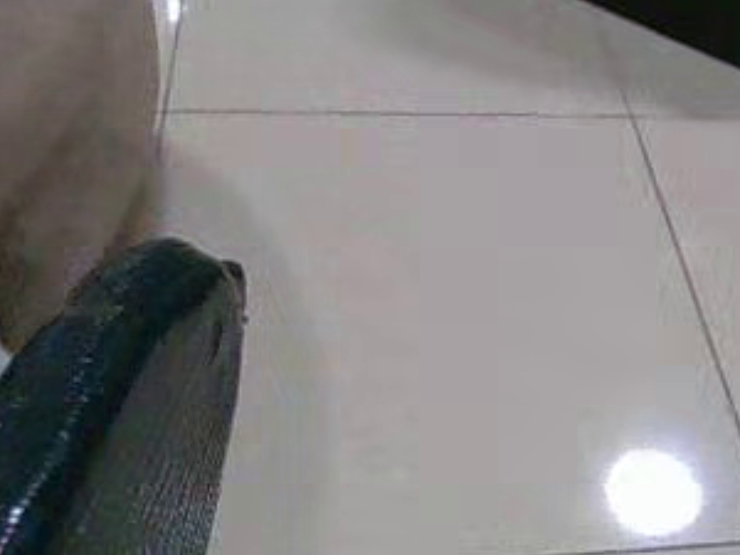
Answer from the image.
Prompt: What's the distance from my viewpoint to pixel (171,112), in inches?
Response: Looking through the camera, pixel (171,112) is about 43.6 inches away.

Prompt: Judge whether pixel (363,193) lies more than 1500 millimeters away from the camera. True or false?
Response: False.

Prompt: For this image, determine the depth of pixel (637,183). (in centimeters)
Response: In this image, the depth of pixel (637,183) is roughly 106.5 centimeters.

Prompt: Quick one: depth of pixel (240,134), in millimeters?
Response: From the viewpoint of this photo, pixel (240,134) is 1089 millimeters away.

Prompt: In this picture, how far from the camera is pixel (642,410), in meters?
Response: From where the picture was taken, pixel (642,410) is about 0.880 meters away.

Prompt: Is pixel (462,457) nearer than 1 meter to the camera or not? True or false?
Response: True.

